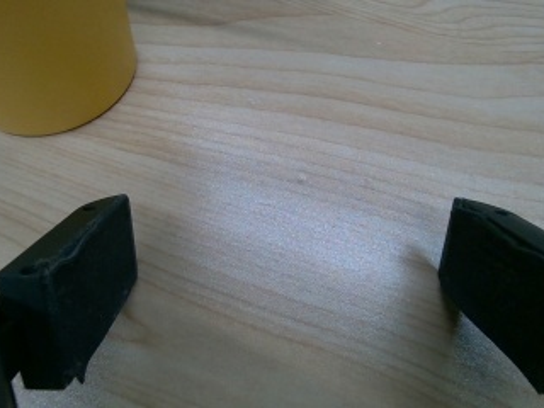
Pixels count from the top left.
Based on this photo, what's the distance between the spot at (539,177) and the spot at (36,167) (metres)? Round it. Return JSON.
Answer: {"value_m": 0.16}
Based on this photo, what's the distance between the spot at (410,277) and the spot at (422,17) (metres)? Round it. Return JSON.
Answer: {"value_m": 0.11}
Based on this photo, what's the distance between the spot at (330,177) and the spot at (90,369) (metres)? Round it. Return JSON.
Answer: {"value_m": 0.08}
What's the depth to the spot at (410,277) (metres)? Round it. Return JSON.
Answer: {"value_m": 0.10}
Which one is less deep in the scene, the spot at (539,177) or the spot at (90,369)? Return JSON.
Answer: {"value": "spot at (90,369)"}
